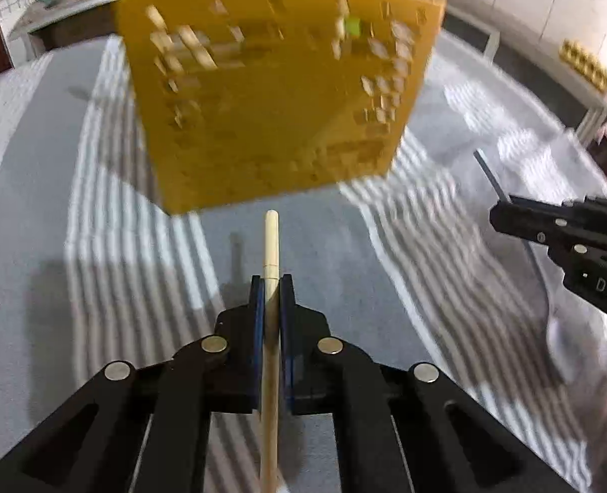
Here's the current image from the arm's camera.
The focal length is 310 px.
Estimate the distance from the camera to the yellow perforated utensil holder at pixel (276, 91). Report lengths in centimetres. around 12.6 cm
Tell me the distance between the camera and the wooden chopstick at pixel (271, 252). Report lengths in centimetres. around 12.7 cm
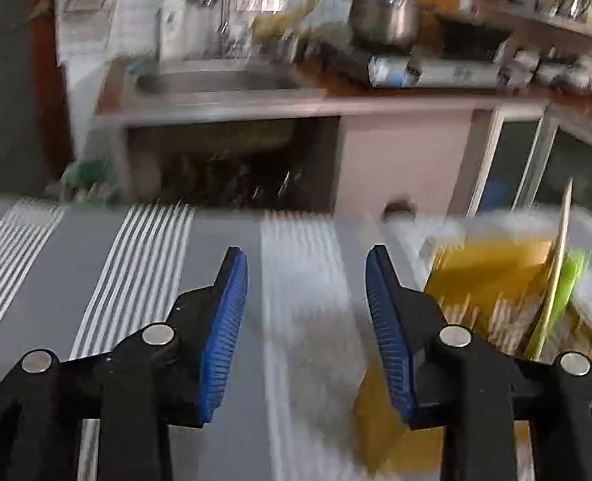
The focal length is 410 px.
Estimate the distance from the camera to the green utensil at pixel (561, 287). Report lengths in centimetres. around 26.1 cm
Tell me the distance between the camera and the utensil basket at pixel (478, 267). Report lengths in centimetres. around 24.8 cm
